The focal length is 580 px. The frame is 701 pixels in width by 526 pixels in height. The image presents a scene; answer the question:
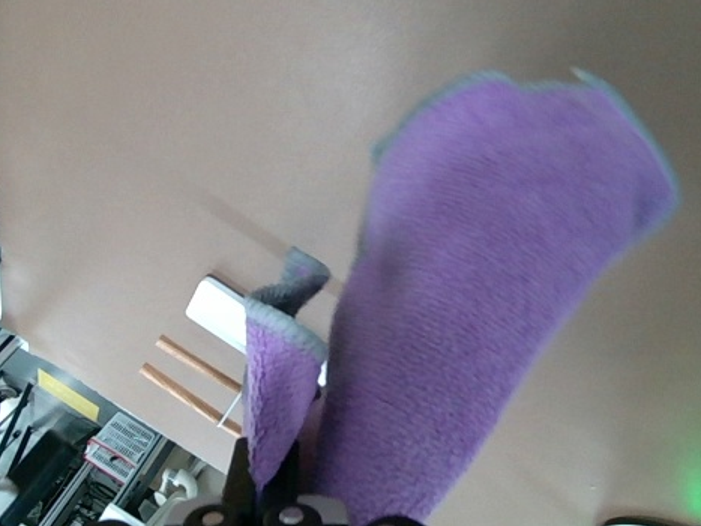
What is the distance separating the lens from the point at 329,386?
16.3cm

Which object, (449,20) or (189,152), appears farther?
(189,152)

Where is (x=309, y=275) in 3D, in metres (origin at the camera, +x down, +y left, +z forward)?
(0.004, 0.013, 0.179)

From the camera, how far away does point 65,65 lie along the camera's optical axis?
575 mm

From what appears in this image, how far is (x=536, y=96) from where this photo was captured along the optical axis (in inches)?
7.73

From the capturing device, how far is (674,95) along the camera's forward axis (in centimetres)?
39.5

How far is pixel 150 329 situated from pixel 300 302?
79.5 cm

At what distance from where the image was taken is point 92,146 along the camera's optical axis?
0.65 m

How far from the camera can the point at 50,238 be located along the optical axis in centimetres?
82.5

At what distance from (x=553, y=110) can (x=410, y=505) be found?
5.12 inches

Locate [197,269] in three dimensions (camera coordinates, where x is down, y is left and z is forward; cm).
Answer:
(0.9, 19.8, 73.6)

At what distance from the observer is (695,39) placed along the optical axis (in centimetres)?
36.8

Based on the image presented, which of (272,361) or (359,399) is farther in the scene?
(359,399)

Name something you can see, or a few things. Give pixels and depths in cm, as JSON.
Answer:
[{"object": "purple cloth", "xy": [499, 283], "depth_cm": 17.1}]

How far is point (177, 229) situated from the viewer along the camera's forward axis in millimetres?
693

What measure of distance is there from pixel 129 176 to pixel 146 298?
0.24m

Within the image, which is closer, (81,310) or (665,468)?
(665,468)

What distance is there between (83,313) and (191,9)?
645mm
